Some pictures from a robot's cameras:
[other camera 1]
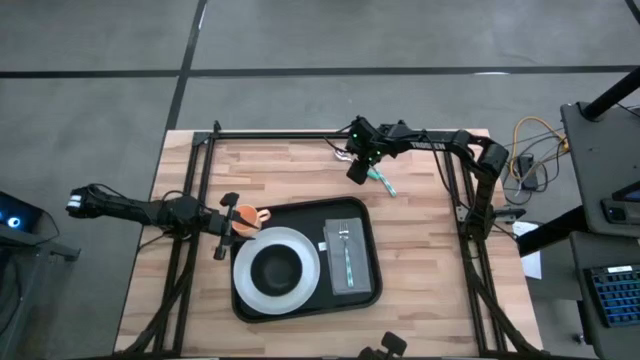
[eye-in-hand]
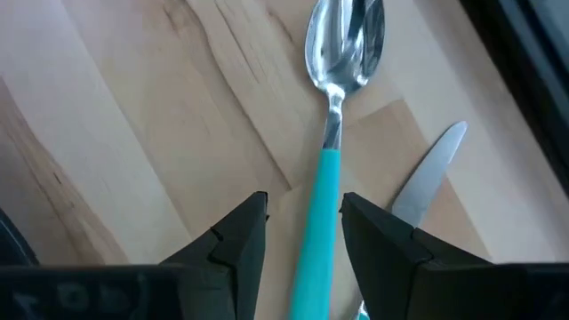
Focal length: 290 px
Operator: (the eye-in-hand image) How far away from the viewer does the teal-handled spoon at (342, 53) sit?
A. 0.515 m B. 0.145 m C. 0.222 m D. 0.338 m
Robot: B. 0.145 m
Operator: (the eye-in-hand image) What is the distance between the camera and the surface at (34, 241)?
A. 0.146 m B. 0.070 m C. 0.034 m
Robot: A. 0.146 m
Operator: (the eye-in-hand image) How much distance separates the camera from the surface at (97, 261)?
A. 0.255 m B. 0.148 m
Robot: B. 0.148 m
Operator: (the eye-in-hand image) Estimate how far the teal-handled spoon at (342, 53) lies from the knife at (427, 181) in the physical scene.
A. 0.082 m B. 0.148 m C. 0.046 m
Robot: A. 0.082 m
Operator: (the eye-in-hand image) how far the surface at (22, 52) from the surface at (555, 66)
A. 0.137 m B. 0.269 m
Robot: B. 0.269 m
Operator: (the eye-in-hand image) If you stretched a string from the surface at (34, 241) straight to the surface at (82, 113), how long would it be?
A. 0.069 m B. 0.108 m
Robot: A. 0.069 m
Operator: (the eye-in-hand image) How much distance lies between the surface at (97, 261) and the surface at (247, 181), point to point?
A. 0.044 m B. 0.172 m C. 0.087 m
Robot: C. 0.087 m
